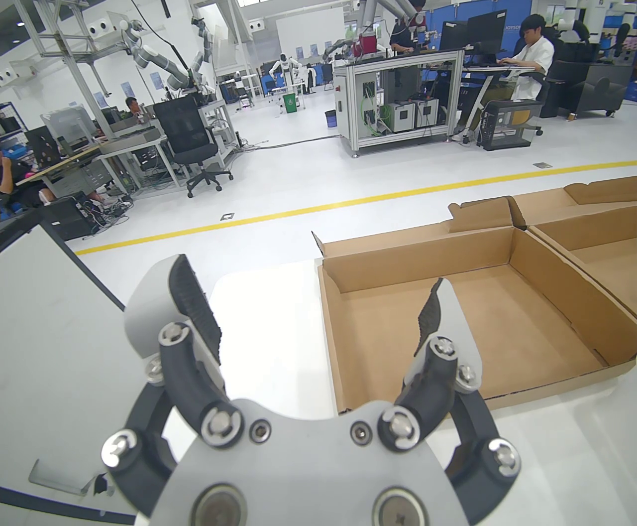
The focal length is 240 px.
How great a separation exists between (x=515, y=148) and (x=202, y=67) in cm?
478.6

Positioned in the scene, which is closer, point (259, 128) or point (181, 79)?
point (181, 79)

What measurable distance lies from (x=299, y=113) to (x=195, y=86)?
8.041ft

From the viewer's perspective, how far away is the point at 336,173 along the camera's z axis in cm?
265.0

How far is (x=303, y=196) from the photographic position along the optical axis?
237.6 cm

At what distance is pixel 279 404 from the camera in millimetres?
286

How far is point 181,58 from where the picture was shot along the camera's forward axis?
3.064 m

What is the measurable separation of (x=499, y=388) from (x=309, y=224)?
180.0 centimetres

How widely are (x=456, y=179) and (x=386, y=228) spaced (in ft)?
3.269

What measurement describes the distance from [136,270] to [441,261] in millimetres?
2238

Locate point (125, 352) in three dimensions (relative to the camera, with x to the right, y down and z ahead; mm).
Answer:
(-414, 192, 514)

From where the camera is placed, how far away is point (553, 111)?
10.096 ft

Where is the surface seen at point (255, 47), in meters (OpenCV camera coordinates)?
(-1.288, -5.101, 5.274)

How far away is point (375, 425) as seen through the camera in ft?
0.198

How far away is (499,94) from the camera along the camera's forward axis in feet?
8.123

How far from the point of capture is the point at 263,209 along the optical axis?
2320mm

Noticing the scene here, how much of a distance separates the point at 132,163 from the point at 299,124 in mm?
2953

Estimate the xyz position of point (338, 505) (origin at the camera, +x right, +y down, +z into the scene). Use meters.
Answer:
(0.006, 0.050, 0.046)

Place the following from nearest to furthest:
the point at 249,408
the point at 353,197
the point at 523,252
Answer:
the point at 249,408 → the point at 523,252 → the point at 353,197

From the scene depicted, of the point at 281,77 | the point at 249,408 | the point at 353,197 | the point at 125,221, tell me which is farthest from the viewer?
the point at 281,77

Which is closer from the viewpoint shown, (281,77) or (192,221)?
(192,221)

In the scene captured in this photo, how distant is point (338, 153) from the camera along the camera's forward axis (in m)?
3.103

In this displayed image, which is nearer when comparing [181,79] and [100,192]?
[181,79]
